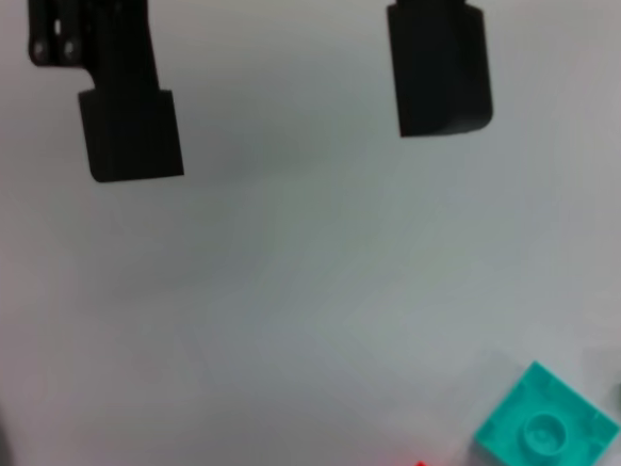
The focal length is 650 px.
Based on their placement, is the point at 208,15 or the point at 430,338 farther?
the point at 208,15

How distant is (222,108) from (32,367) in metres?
0.122

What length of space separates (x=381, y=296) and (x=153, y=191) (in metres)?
0.098

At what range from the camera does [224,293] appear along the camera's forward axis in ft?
0.778

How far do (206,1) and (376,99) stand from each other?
88mm

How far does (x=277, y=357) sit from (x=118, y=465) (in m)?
0.064

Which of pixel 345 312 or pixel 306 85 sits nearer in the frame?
pixel 345 312

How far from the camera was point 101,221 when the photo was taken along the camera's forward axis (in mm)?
252

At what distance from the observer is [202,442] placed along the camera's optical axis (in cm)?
22.0

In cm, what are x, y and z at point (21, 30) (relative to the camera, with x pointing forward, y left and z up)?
(28.8, 12.7, 8.9)

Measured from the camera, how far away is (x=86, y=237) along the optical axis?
9.87 inches

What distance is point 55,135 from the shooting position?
0.877 feet

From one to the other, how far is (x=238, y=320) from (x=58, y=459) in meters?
0.077

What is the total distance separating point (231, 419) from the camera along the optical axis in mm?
221

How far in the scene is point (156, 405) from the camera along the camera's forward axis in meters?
0.226

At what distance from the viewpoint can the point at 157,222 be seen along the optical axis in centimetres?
25.0

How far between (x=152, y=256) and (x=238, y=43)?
97 mm

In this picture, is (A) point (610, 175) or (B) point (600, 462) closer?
(B) point (600, 462)

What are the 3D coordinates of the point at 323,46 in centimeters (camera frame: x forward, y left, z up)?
(26.7, -0.5, 7.6)

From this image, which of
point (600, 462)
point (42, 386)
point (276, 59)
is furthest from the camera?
point (276, 59)

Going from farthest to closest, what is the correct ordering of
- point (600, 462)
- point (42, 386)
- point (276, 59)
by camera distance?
point (276, 59), point (42, 386), point (600, 462)

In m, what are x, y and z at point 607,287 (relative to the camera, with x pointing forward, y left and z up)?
(0.223, -0.101, -0.018)

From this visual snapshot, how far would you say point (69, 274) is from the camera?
24.6 centimetres
